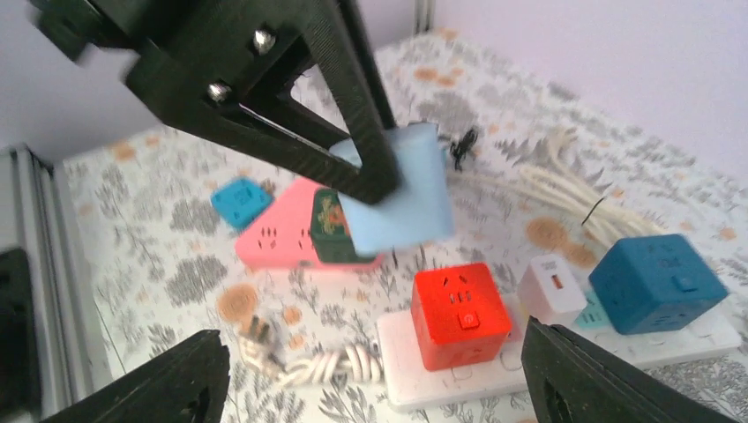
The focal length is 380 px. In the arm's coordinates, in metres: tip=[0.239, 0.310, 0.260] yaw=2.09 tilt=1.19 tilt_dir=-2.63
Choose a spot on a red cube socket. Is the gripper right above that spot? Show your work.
Red cube socket: at (460, 316)
Spot straight below the gripper: below the image
Offset right in the image ~ 0.056 m
Offset up in the image ~ 0.091 m
Image right, in the arm's axes = (cos(yaw), sin(yaw)) = (cos(2.09), sin(2.09)) = (-0.496, 0.868)
Image up, in the arm's axes = (-sin(yaw), cos(yaw)) = (-0.868, -0.496)
Move = offset right * image right + offset up * image up = 0.056 * (-0.496, 0.868) + 0.091 * (-0.868, -0.496) = (-0.107, 0.003) m
New position = tip + move = (0.239, 0.310) + (-0.107, 0.003) = (0.132, 0.313) m
Distance to move = sqrt((-0.107)**2 + 0.003**2) = 0.107 m
Lined up (within 0.02 m)? 0.107 >= 0.02, so no
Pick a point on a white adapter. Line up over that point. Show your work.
White adapter: at (549, 291)
Spot straight below the gripper: below the image
Offset right in the image ~ 0.129 m
Offset up in the image ~ 0.119 m
Image right, in the arm's axes = (cos(yaw), sin(yaw)) = (cos(2.09), sin(2.09)) = (-0.496, 0.868)
Image up, in the arm's axes = (-sin(yaw), cos(yaw)) = (-0.868, -0.496)
Move = offset right * image right + offset up * image up = 0.129 * (-0.496, 0.868) + 0.119 * (-0.868, -0.496) = (-0.167, 0.053) m
New position = tip + move = (0.239, 0.310) + (-0.167, 0.053) = (0.072, 0.363) m
Distance to move = sqrt((-0.167)**2 + 0.053**2) = 0.175 m
Lined up already (within 0.02 m)? 0.175 >= 0.02, so no
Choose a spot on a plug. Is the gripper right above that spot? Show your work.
Plug: at (658, 286)
Spot straight below the gripper: below the image
Offset right in the image ~ 0.205 m
Offset up in the image ~ 0.115 m
Image right, in the arm's axes = (cos(yaw), sin(yaw)) = (cos(2.09), sin(2.09)) = (-0.496, 0.868)
Image up, in the arm's axes = (-sin(yaw), cos(yaw)) = (-0.868, -0.496)
Move = offset right * image right + offset up * image up = 0.205 * (-0.496, 0.868) + 0.115 * (-0.868, -0.496) = (-0.202, 0.121) m
New position = tip + move = (0.239, 0.310) + (-0.202, 0.121) = (0.037, 0.431) m
Distance to move = sqrt((-0.202)**2 + 0.121**2) = 0.235 m
Lined up (within 0.02 m)? 0.235 >= 0.02, so no
